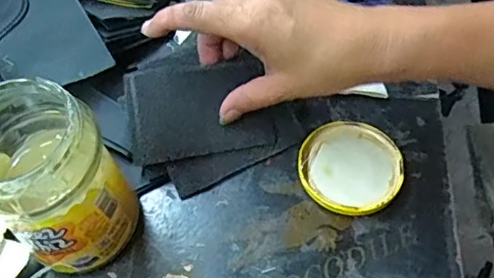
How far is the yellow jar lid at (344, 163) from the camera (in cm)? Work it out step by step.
Edge pixels: (297, 168), (404, 168)
Actual span ≈ 7.8 cm
Span in the image = 404 - 297 = 107 px
Focal length ≈ 530 px
Distance = focal length * actual span / span in the image = 530 * 7.8 / 107 = 38.6 cm
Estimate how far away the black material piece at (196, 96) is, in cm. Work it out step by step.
Edge pixels: (131, 147), (275, 120)
Actual span ≈ 10.9 cm
Span in the image = sqrt((275 - 131)^2 + (147 - 120)^2) = 147 px
Distance = focal length * actual span / span in the image = 530 * 10.9 / 147 = 39.3 cm
